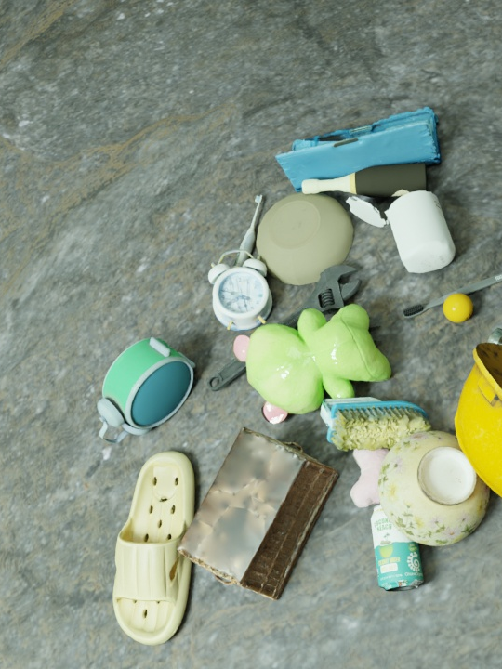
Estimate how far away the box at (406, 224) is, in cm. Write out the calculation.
Edges: (353, 195), (426, 273)
Actual span ≈ 15.1 cm
Span in pixels = √((426 − 353)² + (273 − 195)²) = 107 px
Focal length ≈ 850 px
Distance = focal length × actual span / span in pixels = 850 × 15.1 / 107 = 120.0 cm
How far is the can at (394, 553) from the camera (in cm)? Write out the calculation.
Edges: (379, 506), (390, 590)
Actual span ≈ 10.6 cm
Span in pixels = √((390 − 379)² + (590 − 506)²) = 85 px
Distance = focal length × actual span / span in pixels = 850 × 10.6 / 85 = 106.0 cm
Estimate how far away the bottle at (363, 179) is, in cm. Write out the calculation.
Edges: (301, 187), (426, 178)
Actual span ≈ 18.6 cm
Span in pixels = √((426 − 301)² + (187 − 178)²) = 125 px
Distance = focal length × actual span / span in pixels = 850 × 18.6 / 125 = 126.5 cm
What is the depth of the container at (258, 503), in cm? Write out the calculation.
Edges: (293, 443), (223, 582)
Actual span ≈ 20.1 cm
Span in pixels = √((293 − 223)² + (582 − 443)²) = 156 px
Distance = focal length × actual span / span in pixels = 850 × 20.1 / 156 = 109.5 cm
